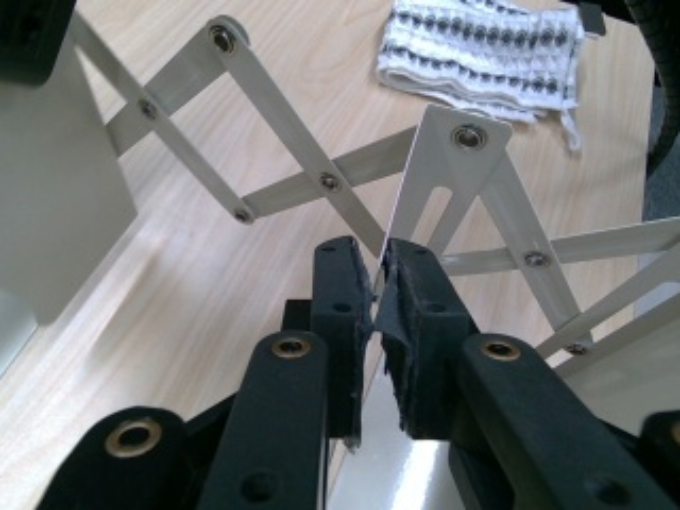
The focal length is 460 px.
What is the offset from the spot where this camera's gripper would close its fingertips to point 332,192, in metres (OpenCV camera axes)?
(-0.010, -0.032, 0.069)

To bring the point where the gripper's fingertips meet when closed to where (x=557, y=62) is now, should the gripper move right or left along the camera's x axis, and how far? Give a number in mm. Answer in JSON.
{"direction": "right", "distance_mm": 157}

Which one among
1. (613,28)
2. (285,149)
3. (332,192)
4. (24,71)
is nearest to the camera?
(24,71)

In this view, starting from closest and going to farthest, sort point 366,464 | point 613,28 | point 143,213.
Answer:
point 366,464 < point 143,213 < point 613,28

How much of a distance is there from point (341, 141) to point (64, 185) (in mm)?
180

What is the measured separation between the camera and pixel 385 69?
0.343 metres

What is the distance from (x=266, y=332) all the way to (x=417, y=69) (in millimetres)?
226

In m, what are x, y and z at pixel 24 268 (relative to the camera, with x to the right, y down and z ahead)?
(-0.137, 0.006, 0.196)

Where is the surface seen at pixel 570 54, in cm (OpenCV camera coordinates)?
(17.4, -15.1, 34.9)

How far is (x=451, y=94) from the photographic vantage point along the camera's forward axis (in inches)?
13.96

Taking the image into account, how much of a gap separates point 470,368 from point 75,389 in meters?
0.218

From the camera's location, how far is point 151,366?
231 millimetres

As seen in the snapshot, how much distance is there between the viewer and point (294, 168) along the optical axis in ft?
1.002

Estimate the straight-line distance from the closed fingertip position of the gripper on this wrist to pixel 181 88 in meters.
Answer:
0.115

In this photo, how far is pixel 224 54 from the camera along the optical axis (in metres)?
0.152

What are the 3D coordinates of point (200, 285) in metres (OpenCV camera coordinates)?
(-0.078, 0.017, 0.256)

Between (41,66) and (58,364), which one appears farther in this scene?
(58,364)

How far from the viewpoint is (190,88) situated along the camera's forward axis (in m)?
0.172

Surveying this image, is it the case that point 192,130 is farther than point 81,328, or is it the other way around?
point 192,130

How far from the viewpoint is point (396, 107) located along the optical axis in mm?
346

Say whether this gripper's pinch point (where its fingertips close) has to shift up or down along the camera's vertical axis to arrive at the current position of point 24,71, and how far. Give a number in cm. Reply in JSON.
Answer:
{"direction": "up", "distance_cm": 5.7}

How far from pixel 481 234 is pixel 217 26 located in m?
0.205

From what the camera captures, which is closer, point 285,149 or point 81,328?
point 81,328

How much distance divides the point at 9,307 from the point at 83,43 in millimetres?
117

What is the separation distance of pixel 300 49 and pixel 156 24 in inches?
4.68

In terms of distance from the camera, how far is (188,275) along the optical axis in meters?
0.259

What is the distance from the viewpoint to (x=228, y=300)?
254 millimetres
